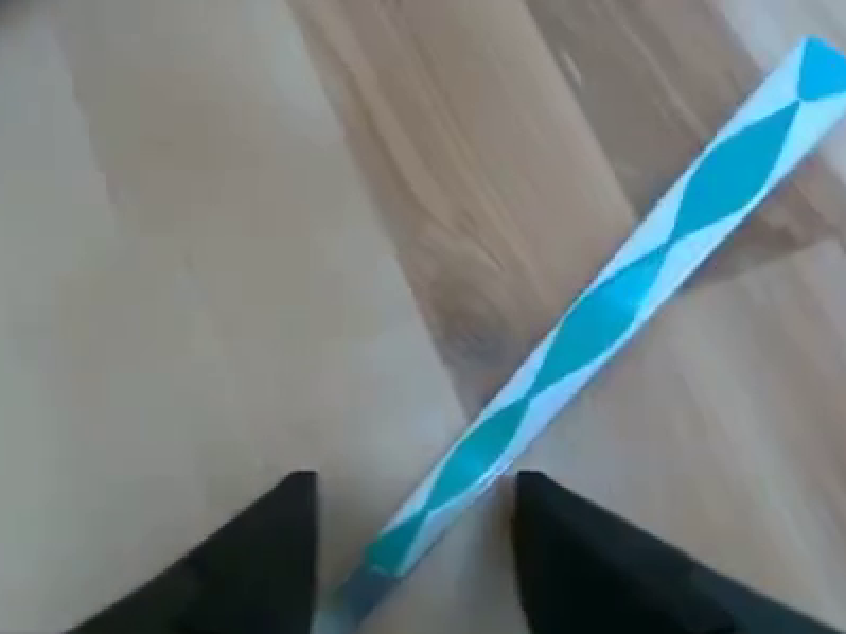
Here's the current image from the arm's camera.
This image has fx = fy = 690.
**Question:** Relative to my fingertips, how far to the side is the teal-and-white handle? Answer in cm. No need to be exact.
**Answer:** 6 cm to the right, approximately.

**Question:** Work out how far the teal-and-white handle is from the camera's viewpoint. Answer in cm. No need to be exact.
**Answer:** I'd say 11 cm.

**Question:** In the image, to point at the teal-and-white handle, up or down for the end effector?
**Answer:** Needs to go up.

